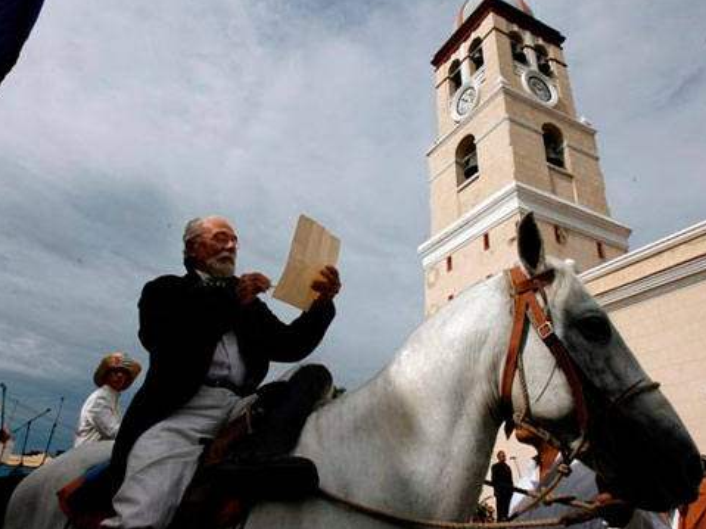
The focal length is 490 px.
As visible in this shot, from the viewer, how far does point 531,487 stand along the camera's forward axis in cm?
349

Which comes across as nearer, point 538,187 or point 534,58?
point 538,187

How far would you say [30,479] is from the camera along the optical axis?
231cm

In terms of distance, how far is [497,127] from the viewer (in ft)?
63.8

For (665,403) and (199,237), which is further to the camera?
(199,237)

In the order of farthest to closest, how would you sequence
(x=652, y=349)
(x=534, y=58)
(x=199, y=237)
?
(x=534, y=58) → (x=652, y=349) → (x=199, y=237)

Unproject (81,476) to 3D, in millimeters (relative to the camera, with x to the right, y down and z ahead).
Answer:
(-1078, 842, 2003)

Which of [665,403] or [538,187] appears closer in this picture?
[665,403]

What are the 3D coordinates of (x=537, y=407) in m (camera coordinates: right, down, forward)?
(0.62, 0.48, 1.64)

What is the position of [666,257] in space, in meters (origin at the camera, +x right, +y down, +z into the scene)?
(8.45, -0.21, 13.00)

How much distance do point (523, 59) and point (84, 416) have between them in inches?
964

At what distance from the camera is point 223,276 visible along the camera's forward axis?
2192 mm

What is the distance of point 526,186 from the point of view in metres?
17.3

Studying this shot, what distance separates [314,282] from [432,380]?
0.72 metres

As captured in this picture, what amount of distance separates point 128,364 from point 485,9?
24.5 metres

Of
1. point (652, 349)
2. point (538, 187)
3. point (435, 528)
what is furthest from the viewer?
point (538, 187)

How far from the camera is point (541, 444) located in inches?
113

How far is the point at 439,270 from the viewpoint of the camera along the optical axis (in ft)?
65.8

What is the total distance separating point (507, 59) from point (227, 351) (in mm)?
23021

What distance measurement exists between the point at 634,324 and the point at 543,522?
1356 centimetres

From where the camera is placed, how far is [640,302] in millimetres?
13307

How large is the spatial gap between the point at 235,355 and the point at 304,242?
553 millimetres

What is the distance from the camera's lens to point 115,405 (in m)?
4.05
